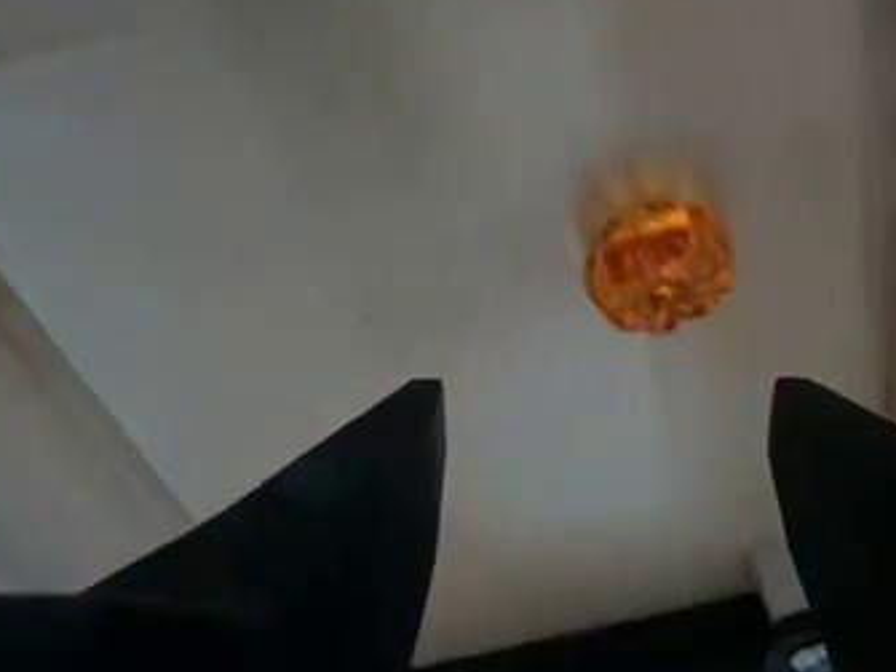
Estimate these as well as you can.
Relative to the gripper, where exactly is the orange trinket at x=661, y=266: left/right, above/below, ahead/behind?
1.0 cm to the right, 0.7 cm up, 3.1 cm forward

